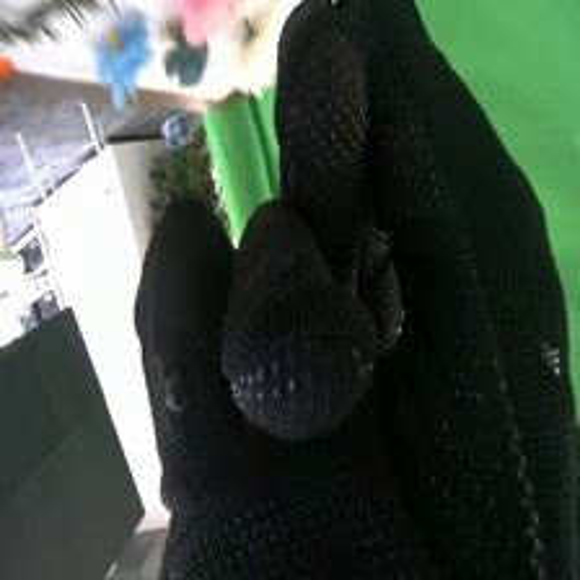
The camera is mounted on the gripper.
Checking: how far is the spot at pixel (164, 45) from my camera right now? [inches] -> The distance between the lens and the spot at pixel (164, 45) is 12.3 in.
